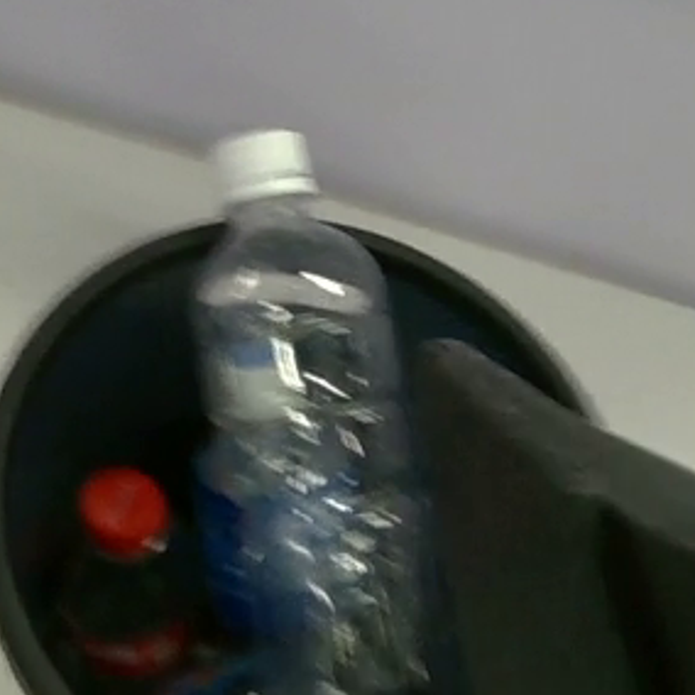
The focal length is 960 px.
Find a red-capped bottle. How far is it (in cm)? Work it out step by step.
Pixel: (128, 595)
Endpoints: (64, 589), (189, 589)
Size in the image = 189 - 64 = 125 px
Physical size ≈ 4.6 cm
Depth = focal length * physical size / size in the image = 960 * 4.6 / 125 = 35.3 cm
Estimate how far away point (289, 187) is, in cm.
31.0
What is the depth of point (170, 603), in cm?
35.6
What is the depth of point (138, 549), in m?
0.354
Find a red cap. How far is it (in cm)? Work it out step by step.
Pixel: (123, 502)
Endpoints: (79, 511), (167, 511)
Size in the image = 167 - 79 = 88 px
Physical size ≈ 3.3 cm
Depth = focal length * physical size / size in the image = 960 * 3.3 / 88 = 36.0 cm
